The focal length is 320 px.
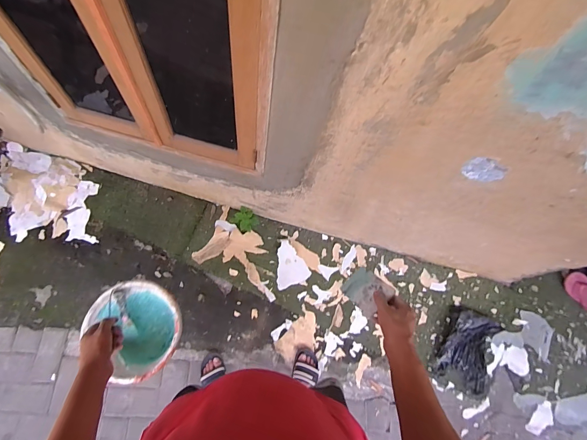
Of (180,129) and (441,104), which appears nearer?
(441,104)

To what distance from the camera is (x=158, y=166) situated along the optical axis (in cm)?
133.7

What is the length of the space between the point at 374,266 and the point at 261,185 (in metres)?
0.701

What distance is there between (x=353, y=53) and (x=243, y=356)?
1275 millimetres

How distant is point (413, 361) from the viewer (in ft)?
1.835

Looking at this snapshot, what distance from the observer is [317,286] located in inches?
60.30

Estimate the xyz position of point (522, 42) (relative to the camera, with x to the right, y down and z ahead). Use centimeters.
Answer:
(36.0, -28.4, 54.8)

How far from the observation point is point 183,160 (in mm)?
1221

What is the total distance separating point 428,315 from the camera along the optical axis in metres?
1.550

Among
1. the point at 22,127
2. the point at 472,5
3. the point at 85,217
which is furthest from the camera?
the point at 85,217

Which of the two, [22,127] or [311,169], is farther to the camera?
[22,127]

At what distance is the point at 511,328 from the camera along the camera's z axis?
5.170ft

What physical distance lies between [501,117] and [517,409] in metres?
1.421

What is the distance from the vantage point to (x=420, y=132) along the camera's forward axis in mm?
773

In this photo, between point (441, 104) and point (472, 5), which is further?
point (441, 104)

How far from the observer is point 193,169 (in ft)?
4.166

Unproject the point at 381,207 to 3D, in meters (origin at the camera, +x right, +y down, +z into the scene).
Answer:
(0.300, -0.044, 1.166)

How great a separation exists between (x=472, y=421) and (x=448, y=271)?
63.9 centimetres

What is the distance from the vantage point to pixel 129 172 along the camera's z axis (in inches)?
57.01

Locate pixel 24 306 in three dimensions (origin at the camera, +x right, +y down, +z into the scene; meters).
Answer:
(-1.297, 0.417, 1.420)

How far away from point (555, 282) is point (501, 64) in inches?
58.11

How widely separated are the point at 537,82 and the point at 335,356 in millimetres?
1246

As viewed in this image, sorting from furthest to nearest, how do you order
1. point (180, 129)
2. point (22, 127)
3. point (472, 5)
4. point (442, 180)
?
point (22, 127), point (180, 129), point (442, 180), point (472, 5)
